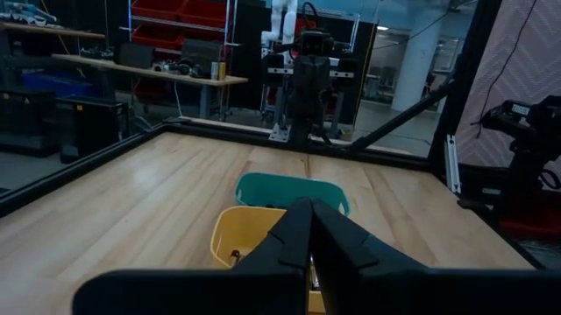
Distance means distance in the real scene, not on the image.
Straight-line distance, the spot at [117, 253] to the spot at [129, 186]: 16.9cm.
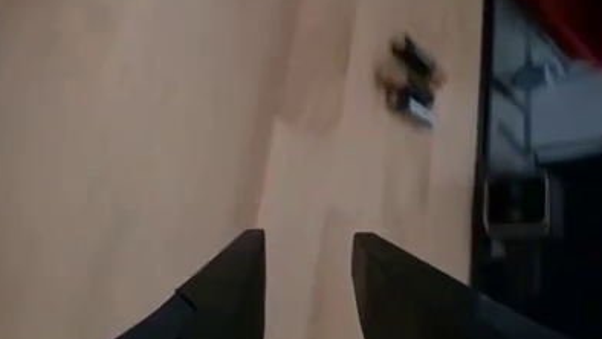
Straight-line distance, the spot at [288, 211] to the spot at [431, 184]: 13.5cm.
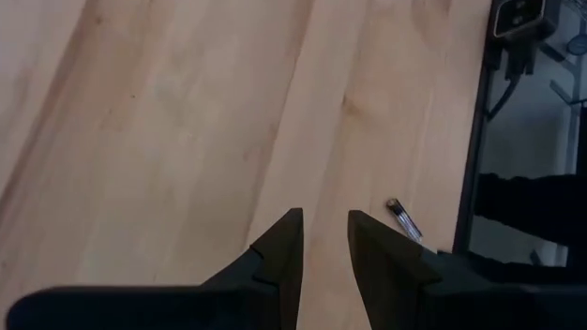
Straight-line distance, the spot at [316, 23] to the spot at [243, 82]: 8.2cm.
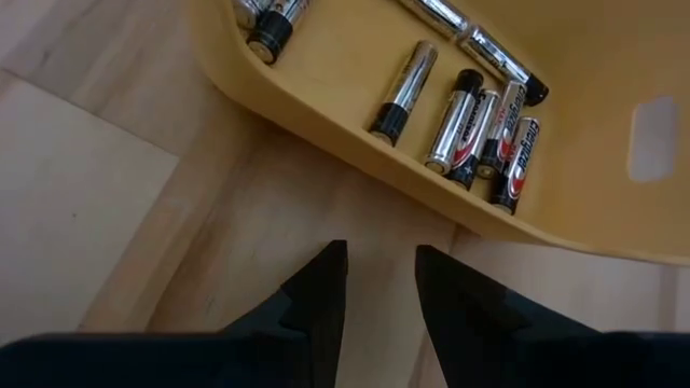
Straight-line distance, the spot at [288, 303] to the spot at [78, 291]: 5.4cm.
